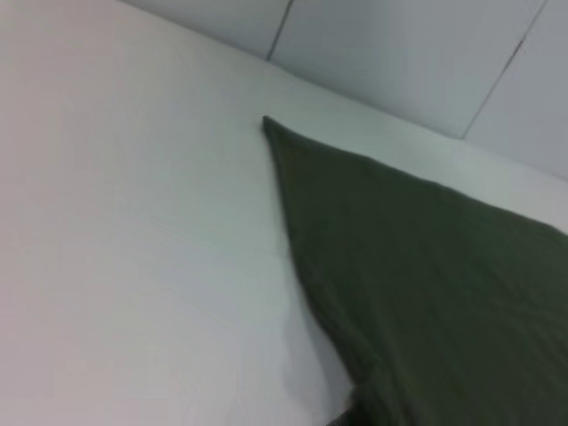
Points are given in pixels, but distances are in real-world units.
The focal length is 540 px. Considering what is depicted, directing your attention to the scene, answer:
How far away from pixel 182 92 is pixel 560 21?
2.219ft

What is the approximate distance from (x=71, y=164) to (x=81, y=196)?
0.127 ft

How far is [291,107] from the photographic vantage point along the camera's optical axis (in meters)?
0.728

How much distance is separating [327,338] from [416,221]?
0.855 ft

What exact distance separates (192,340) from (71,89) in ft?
0.987

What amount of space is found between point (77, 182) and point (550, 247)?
54.6 centimetres

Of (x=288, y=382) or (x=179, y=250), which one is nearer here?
(x=288, y=382)

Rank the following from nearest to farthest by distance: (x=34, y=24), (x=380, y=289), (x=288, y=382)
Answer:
(x=288, y=382) < (x=380, y=289) < (x=34, y=24)

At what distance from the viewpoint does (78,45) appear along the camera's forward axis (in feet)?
1.903

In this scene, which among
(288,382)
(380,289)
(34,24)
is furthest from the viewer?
(34,24)

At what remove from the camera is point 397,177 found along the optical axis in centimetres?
64.9

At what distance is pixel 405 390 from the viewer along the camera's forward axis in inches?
12.13

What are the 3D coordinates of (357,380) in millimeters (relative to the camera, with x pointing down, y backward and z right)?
(92, -300, 40)

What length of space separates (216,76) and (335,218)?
32.5 centimetres

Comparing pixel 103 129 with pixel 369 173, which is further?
pixel 369 173

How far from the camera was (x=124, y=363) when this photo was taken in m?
0.245

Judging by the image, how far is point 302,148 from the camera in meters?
0.589

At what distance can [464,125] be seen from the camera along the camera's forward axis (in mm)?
999

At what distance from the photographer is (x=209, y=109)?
0.586 m

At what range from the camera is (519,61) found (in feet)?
3.105

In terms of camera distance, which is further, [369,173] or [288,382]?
[369,173]

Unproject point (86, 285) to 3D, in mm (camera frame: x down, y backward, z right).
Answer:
(37, -277, -100)

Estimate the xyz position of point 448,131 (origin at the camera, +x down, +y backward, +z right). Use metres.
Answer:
(-0.148, -1.001, 0.300)
